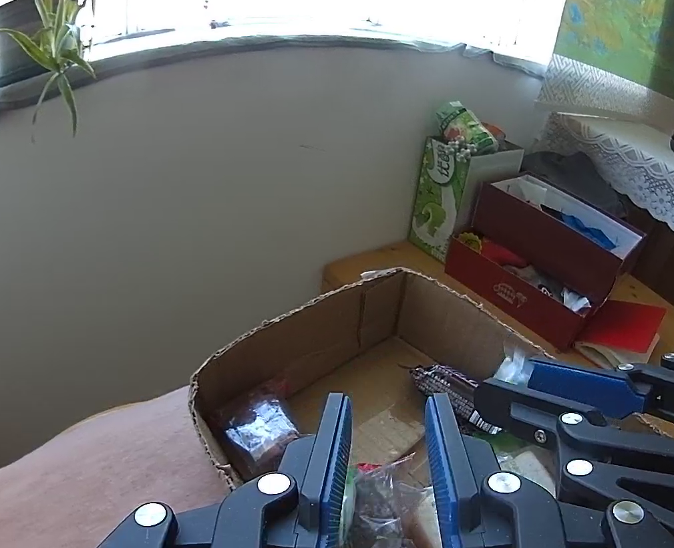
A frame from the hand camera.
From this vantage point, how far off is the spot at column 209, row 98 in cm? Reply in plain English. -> The spot at column 209, row 98 appears at a camera distance of 51.3 cm.
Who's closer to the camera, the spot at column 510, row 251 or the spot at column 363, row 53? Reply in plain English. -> Of the spot at column 363, row 53 and the spot at column 510, row 251, the one nearer the lens is the spot at column 363, row 53.
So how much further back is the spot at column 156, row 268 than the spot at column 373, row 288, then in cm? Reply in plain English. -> The depth of the spot at column 156, row 268 minus the depth of the spot at column 373, row 288 comes out to 33.6 cm.
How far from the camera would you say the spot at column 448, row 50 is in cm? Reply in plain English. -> The camera is separated from the spot at column 448, row 50 by 67.0 cm.
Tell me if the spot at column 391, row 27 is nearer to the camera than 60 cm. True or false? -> false
